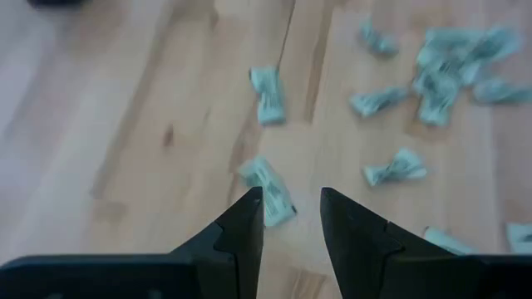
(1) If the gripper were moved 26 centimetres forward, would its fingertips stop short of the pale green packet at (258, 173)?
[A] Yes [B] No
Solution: [B] No
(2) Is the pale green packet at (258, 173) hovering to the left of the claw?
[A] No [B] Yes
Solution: [B] Yes
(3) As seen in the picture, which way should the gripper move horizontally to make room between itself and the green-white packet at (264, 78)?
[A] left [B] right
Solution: [B] right
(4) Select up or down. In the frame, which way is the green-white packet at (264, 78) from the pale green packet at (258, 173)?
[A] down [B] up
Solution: [B] up
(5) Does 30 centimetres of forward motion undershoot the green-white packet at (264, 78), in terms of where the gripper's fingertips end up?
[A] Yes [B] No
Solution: [B] No
